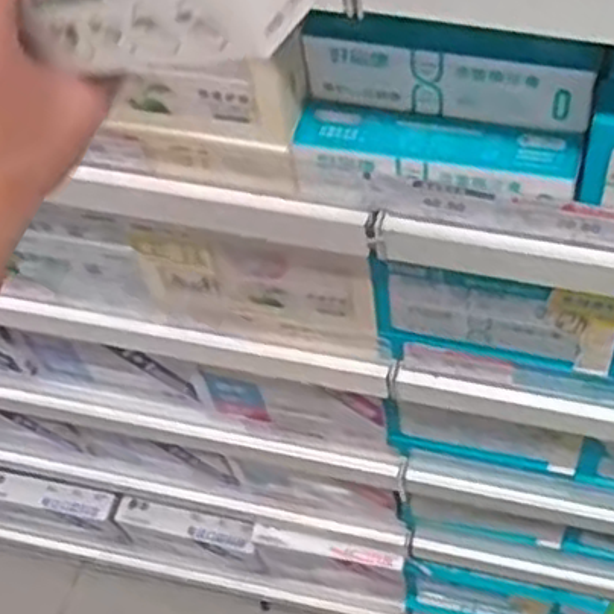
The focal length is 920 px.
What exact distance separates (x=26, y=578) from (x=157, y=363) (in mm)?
701

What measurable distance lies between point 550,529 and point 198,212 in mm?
645

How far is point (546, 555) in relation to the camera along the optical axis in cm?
117.9

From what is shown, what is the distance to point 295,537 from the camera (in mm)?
1322

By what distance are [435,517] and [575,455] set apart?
29.0 cm

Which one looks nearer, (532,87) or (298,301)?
(532,87)

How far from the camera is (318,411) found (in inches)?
40.91

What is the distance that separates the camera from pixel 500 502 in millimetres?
1107

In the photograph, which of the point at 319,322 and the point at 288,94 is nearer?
the point at 288,94

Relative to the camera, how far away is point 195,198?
78.6cm

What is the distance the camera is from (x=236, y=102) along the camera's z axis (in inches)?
27.48

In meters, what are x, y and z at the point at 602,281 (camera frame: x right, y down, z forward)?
(0.234, -0.020, 0.715)

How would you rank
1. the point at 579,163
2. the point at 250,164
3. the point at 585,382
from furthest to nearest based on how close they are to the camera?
the point at 585,382
the point at 250,164
the point at 579,163

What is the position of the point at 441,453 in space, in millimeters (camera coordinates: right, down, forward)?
(156, 169, 1044)

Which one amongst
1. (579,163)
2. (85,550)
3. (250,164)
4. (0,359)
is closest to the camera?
(579,163)

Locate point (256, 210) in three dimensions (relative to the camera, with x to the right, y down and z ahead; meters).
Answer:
(-0.039, -0.076, 0.778)

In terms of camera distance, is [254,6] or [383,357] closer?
[254,6]

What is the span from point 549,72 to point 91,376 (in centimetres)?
70.2

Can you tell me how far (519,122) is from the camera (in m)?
0.684

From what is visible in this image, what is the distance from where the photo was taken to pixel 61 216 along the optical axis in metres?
0.875

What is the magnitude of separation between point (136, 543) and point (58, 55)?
1140 mm

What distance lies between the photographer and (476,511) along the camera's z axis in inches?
45.58

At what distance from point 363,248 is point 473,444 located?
0.359 metres
